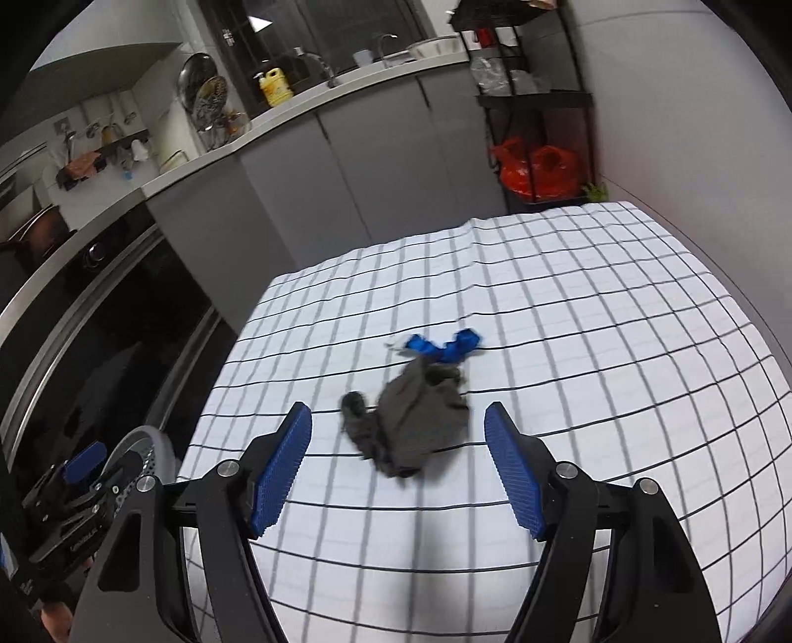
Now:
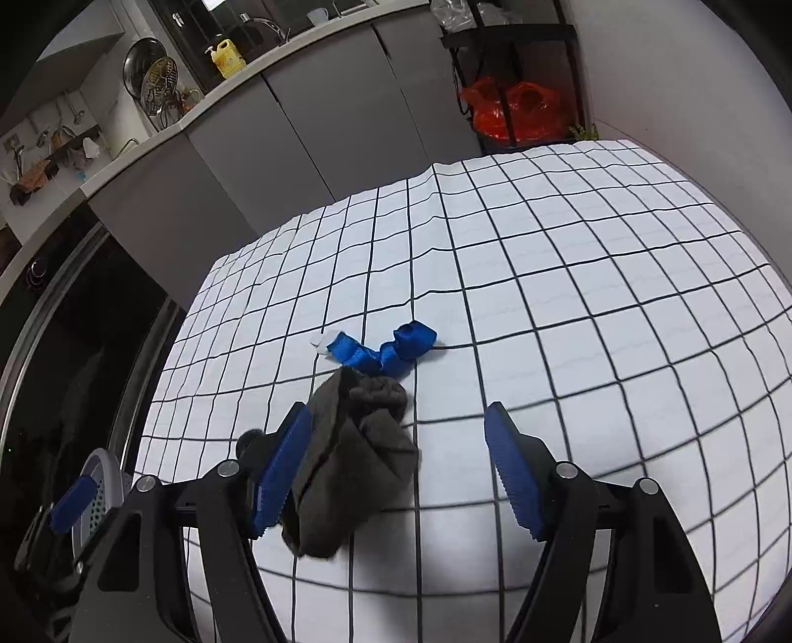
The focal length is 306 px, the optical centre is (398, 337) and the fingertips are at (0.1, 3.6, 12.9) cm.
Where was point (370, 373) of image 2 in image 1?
[437, 360]
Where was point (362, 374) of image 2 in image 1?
[432, 360]
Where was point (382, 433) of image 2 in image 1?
[450, 393]
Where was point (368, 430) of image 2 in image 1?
[442, 390]
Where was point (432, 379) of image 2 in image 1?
[477, 366]
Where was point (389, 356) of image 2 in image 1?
[450, 350]
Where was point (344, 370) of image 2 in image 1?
[421, 356]
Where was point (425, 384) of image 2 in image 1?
[473, 369]
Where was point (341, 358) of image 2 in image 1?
[417, 349]
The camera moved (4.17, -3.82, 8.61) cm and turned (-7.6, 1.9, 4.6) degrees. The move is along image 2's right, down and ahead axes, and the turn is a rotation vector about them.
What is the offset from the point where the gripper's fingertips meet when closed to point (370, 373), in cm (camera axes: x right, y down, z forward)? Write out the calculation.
In image 1: (437, 360)
Lens distortion: small
Without the rotation = (437, 360) rotated by (7.6, -1.9, -4.6) degrees = (427, 317)
Disparity in x = 427 - 370 = 57 px
Pixels from centre = 427 - 398 = 29 px
Depth = (focal length · move right - pixels from centre · move ahead) / disparity = (306 · 4.17 - 29 · 8.61) / 57 = (1276.02 - 249.69) / 57 = 1026.33 / 57 = 18.0 cm
Right of the camera = (x - centre x) · depth / focal length = (370 - 398) · 18.0 / 306 = -1.6 cm
Down from the camera = (y - centre y) · depth / focal length = (373 - 337) · 18.0 / 306 = 2.1 cm
From the fingertips = (right, down, depth) - fingertips = (-1.6, 2.1, 18.0) - (0.1, 3.6, 12.9) = (-1.7, -1.5, 5.1) cm
Between the fingers? no
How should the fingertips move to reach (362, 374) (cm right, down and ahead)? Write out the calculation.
In image 1: (432, 360)
Lens distortion: small
Without the rotation = (432, 360) rotated by (7.6, -1.9, -4.6) degrees = (422, 317)
Disparity in x = 422 - 362 = 60 px
Pixels from centre = 422 - 398 = 24 px
Depth = (focal length · move right - pixels from centre · move ahead) / disparity = (306 · 4.17 - 24 · 8.61) / 60 = (1276.02 - 206.64) / 60 = 1069.38 / 60 = 17.8 cm
Right of the camera = (x - centre x) · depth / focal length = (362 - 398) · 17.8 / 306 = -2.1 cm
Down from the camera = (y - centre y) · depth / focal length = (374 - 337) · 17.8 / 306 = 2.2 cm
From the fingertips = (right, down, depth) - fingertips = (-2.1, 2.2, 17.8) - (0.1, 3.6, 12.9) = (-2.2, -1.4, 4.9) cm
Between the fingers? no
